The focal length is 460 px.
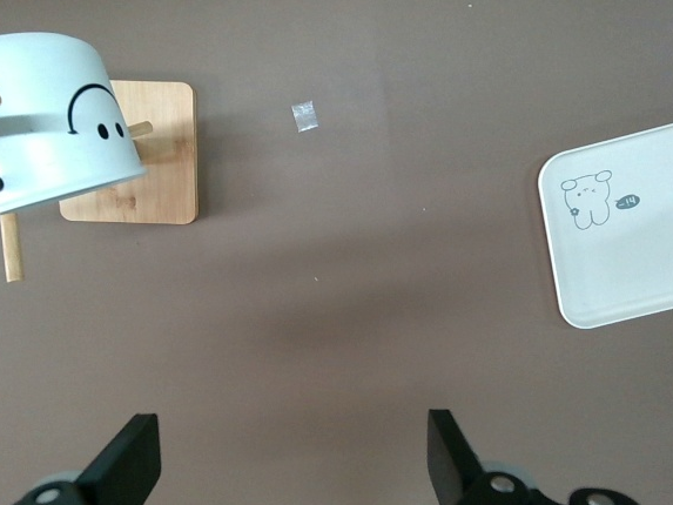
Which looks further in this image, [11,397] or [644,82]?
[11,397]

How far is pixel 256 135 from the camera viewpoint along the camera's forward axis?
520 mm

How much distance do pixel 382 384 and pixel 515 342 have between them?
17.3 cm

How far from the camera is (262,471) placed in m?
0.598

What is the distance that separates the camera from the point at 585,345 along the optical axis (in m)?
0.573

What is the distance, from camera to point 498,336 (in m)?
0.569

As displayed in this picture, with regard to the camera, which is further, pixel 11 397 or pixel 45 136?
pixel 11 397

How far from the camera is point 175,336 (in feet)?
1.845

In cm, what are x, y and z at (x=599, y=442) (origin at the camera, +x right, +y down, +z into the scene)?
(34.2, 24.7, 59.7)

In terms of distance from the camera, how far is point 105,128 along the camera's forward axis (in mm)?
263

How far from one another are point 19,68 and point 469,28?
44.1cm

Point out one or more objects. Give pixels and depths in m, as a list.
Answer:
- tray [639, 227]: 0.545 m

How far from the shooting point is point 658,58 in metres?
0.512

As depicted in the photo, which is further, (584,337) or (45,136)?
(584,337)

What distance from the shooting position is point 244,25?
19.58 inches

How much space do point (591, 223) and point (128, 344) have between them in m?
0.583

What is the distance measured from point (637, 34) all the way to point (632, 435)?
19.27 inches

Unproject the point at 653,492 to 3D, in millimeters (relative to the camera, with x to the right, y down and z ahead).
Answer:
(419, 318, 611)
